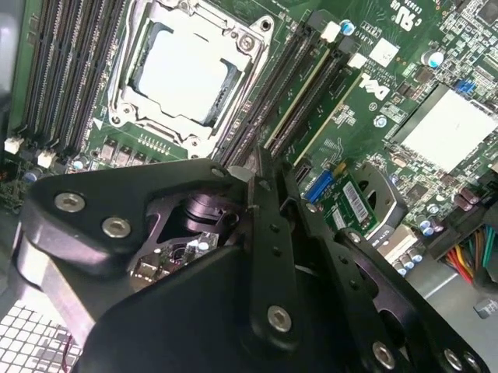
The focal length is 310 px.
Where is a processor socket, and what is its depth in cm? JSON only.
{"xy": [187, 70], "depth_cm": 17.5}
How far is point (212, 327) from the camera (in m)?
0.06
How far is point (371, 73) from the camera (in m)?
0.18
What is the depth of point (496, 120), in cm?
19.3
